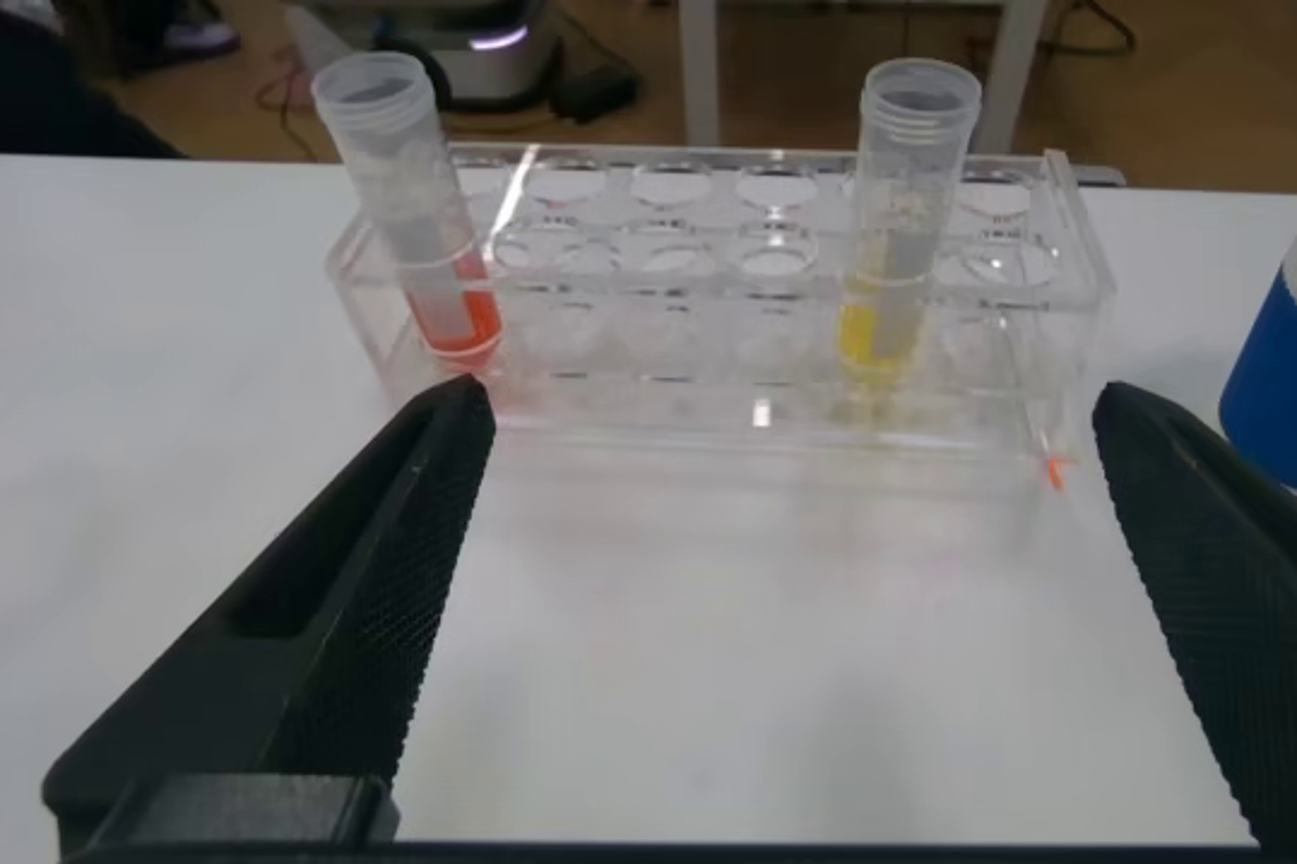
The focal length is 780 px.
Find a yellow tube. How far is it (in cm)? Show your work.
Pixel: (898, 227)
Edge pixels: (848, 373), (931, 61)
Apparent size = √((931 − 848)² + (373 − 61)²) = 323 px
Actual size ≈ 9.7 cm
Depth = focal length × actual size / apparent size = 780 × 9.7 / 323 = 23.4 cm
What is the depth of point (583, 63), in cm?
208.9
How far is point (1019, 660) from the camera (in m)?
0.230
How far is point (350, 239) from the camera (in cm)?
24.6
